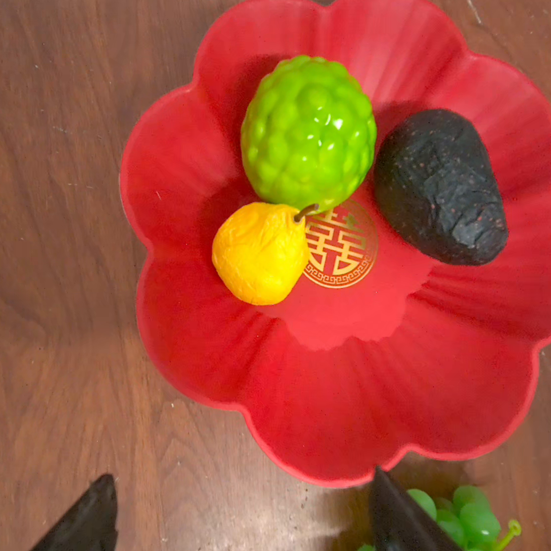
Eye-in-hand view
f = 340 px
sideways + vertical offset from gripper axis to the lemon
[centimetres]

right 0.9 cm; up 2.7 cm

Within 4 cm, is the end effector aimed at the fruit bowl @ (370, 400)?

nope

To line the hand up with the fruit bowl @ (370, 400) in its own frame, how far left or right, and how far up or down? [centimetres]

right 7.4 cm; down 5.2 cm

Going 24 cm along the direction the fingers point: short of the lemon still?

nope

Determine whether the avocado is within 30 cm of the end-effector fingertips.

yep

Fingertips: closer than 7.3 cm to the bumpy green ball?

nope

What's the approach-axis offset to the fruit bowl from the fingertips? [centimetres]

~8.5 cm

